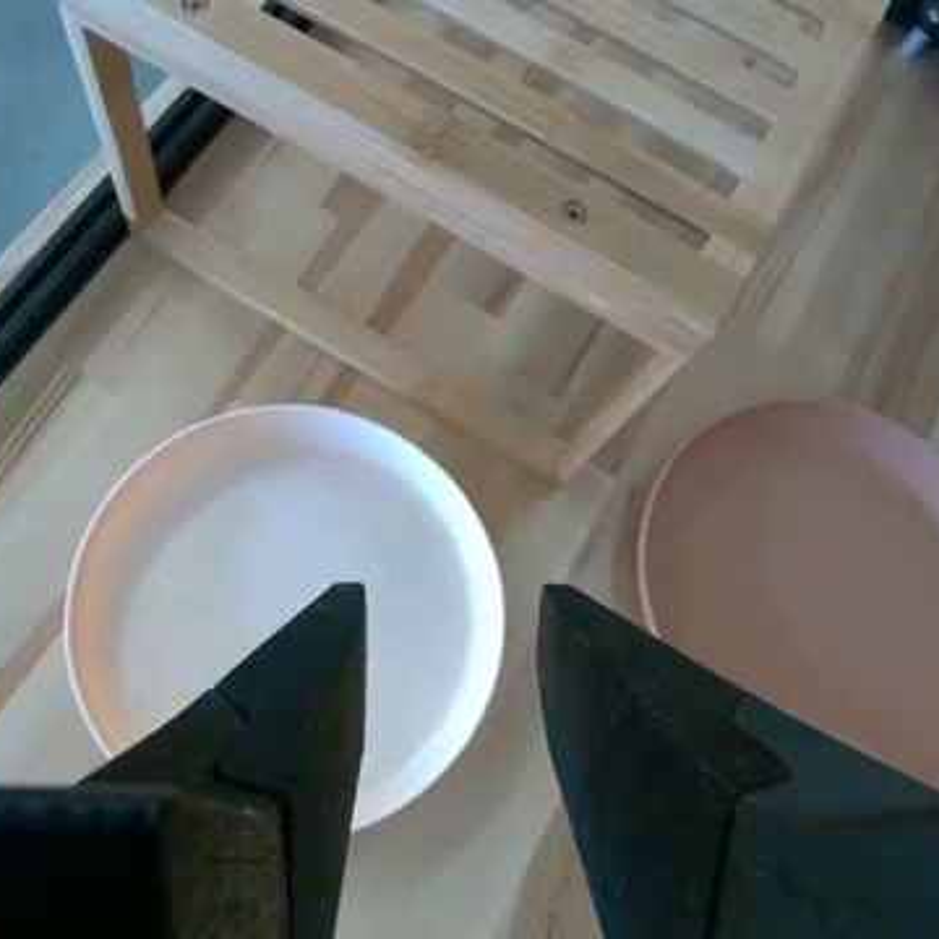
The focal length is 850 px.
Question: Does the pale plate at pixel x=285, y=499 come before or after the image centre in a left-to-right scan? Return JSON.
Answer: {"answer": "before"}

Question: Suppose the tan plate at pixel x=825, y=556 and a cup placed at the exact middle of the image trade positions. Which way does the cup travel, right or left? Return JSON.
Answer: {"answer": "right"}

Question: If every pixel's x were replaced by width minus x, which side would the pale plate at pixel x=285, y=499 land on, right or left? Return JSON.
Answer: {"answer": "right"}

